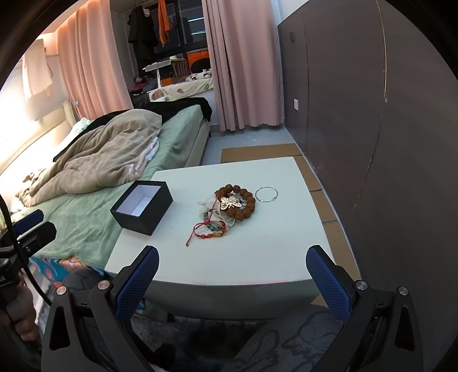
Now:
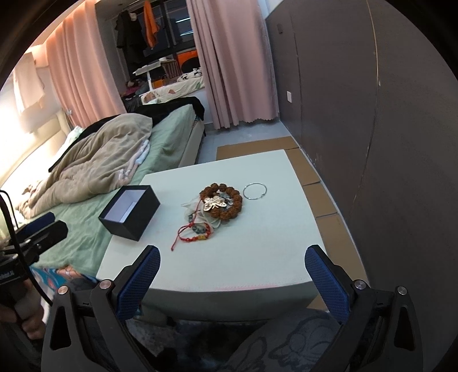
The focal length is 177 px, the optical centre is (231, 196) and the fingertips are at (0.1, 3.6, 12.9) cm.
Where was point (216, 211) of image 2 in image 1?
[232, 210]
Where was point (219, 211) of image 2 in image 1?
[235, 211]
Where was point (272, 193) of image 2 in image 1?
[282, 197]
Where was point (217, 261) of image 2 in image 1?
[232, 258]
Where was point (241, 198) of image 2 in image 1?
[254, 200]
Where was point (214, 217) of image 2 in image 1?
[229, 216]
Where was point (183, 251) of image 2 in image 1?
[198, 247]
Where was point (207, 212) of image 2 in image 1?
[223, 211]
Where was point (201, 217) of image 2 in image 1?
[217, 215]
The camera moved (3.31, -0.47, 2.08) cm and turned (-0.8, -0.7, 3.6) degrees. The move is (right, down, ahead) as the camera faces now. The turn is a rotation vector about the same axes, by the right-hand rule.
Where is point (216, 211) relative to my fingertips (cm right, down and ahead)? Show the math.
Same point in image 1: (232, 210)
Lens distortion: small
Corrected for the turn = (232, 210) rotated by (0.8, 0.7, -3.6) degrees = (235, 207)
Parallax in x = 235 − 216 = 19 px
Pixels from centre = 235 − 231 = 4 px
Depth = (focal length × move right − pixels from centre × move ahead) ÷ parallax = (177 × 3.31 − 4 × 2.08) ÷ 19 = (585.87 − 8.32) ÷ 19 = 577.55 ÷ 19 = 30.4 cm
Right of the camera = (x − centre x) × depth ÷ focal length = (216 − 231) × 30.4 ÷ 177 = -2.6 cm
Down from the camera = (y − centre y) × depth ÷ focal length = (211 − 196) × 30.4 ÷ 177 = 2.6 cm
Offset = (right, down, depth) − fingertips = (-2.6, 2.6, 30.4) − (0.1, 3.6, 12.9) = (-2.7, -1.0, 17.5) cm
Is that point where the fingertips would close? no
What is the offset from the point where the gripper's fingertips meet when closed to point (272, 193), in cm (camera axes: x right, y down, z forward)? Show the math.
Same point in image 1: (282, 197)
Lens distortion: too large to triangulate
Depth ≈ 35.3 cm
Right of the camera ≈ 8.3 cm
Down from the camera ≈ -0.7 cm
Offset = (right, down, depth) − fingertips = (8.3, -0.7, 35.3) − (0.1, 3.6, 12.9) = (8.2, -4.3, 22.4) cm
Is that point where the fingertips would close? no
